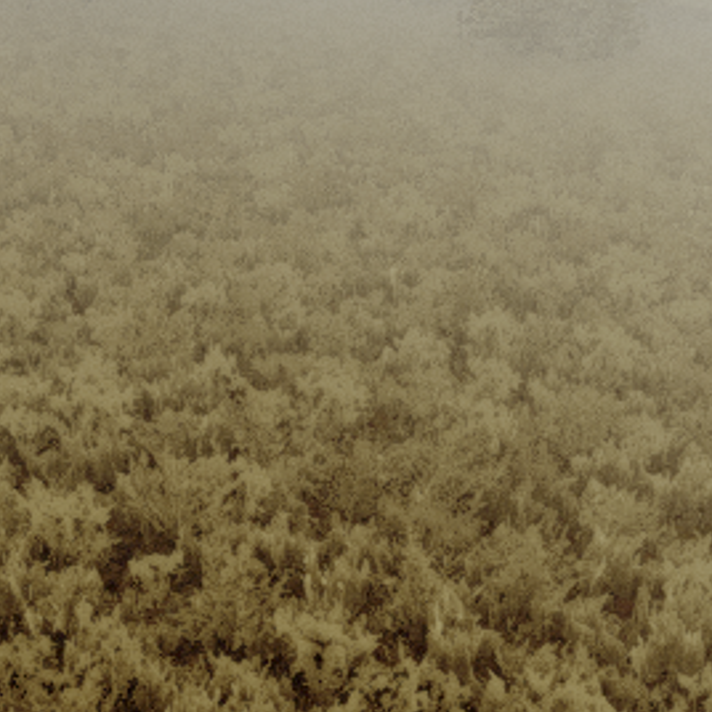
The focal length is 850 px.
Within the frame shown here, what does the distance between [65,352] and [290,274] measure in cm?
255

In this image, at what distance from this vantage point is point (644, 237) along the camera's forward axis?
36.9 ft

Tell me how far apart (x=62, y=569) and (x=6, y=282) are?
145 inches

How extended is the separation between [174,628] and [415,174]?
9098 millimetres

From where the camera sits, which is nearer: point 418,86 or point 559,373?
point 559,373

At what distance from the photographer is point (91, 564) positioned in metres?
5.77

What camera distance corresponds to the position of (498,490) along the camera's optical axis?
6706mm

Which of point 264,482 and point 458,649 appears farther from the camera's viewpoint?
point 264,482

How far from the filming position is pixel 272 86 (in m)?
18.3

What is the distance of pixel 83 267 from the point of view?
29.9 feet

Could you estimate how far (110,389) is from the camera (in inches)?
263

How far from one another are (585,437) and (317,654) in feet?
9.49

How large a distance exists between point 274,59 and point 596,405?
15.0 meters

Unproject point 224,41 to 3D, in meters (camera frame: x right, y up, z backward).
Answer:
(-3.49, 8.36, -21.26)

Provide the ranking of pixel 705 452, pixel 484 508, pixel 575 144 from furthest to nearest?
pixel 575 144 > pixel 705 452 > pixel 484 508

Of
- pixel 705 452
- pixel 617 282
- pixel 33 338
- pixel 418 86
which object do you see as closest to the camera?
pixel 705 452

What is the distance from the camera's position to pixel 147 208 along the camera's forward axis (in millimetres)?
10992

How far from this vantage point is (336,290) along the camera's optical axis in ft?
32.7

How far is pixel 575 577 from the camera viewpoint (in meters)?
6.31

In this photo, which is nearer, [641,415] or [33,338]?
[641,415]

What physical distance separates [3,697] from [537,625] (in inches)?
125

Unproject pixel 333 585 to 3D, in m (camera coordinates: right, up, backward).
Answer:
(-0.16, -1.40, -5.74)

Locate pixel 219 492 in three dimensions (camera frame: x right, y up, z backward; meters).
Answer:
(-0.99, -0.92, -6.30)
